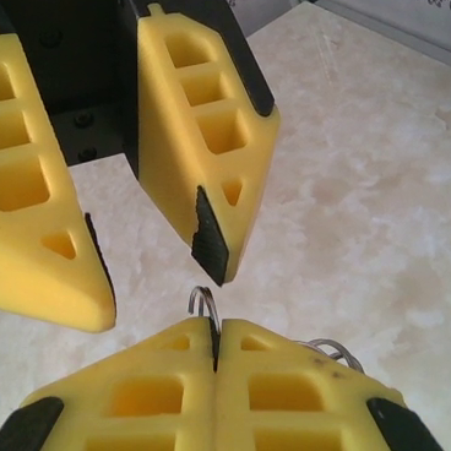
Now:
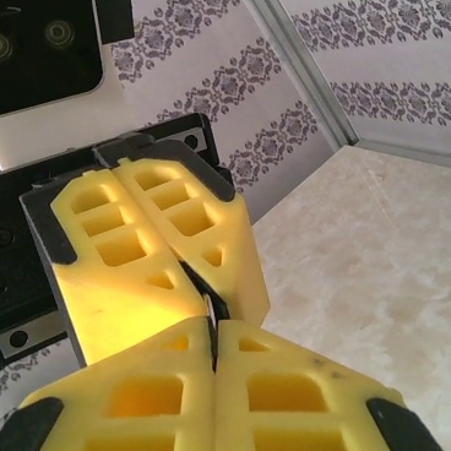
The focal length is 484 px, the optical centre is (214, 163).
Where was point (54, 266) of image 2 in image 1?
moved
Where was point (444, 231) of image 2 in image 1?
[387, 116]
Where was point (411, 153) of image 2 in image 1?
[372, 23]
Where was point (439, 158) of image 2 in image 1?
[401, 35]
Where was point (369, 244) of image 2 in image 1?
[308, 116]
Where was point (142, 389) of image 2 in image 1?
on the gripper
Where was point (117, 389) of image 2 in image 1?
on the gripper
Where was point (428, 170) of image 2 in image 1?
[386, 47]
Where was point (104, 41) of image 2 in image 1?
moved
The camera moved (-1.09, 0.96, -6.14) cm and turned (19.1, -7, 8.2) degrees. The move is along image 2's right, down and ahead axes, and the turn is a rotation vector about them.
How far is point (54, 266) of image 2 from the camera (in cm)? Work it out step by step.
Match in image 1: it moved, so can't triangulate
Depth ≈ 10.9 cm
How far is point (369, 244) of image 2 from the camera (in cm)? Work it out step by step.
Match in image 1: (308, 116)
Lens distortion: small
Without the rotation = (308, 116) rotated by (-19.1, 7, -8.2) degrees = (378, 262)
Parallax in y = 262 - 244 = 18 px
Pixels from centre = 262 - 163 = 99 px
Depth = (focal length * move down - pixels from centre * move ahead) / parallax = (484 * 0.96 - 99 * (-6.14)) / 18 = (464.64 - (-607.86)) / 18 = 1072.5 / 18 = 59.6 cm
